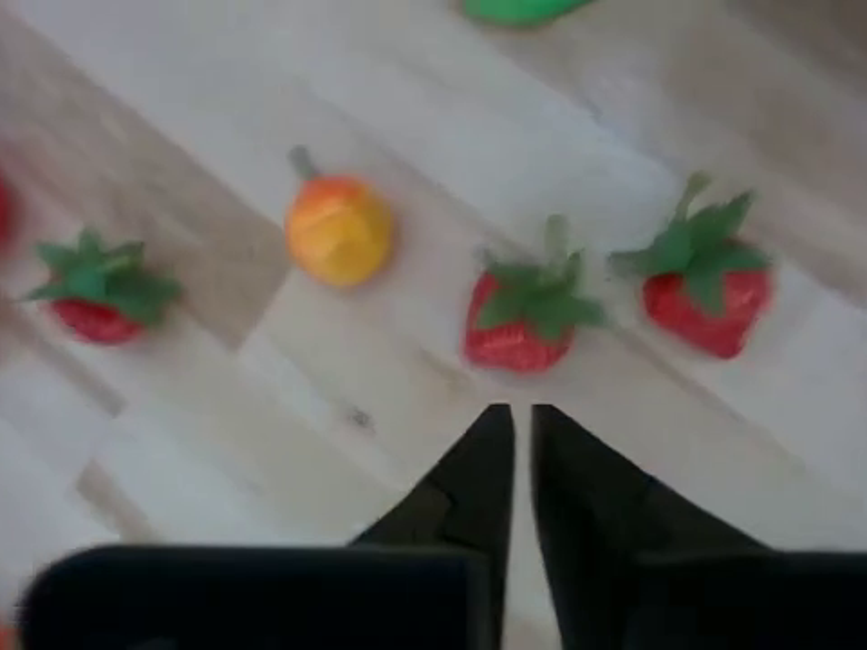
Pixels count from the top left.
Query: Would the red strawberry at (111, 298) sit on the right once the photo is rotated through 180 degrees?
A. yes
B. no
Result: A
Query: If I drag the orange fruit at (340, 222) straight away from the red strawberry at (111, 298), which way does it move in the image, right or left?
A. right
B. left
Result: A
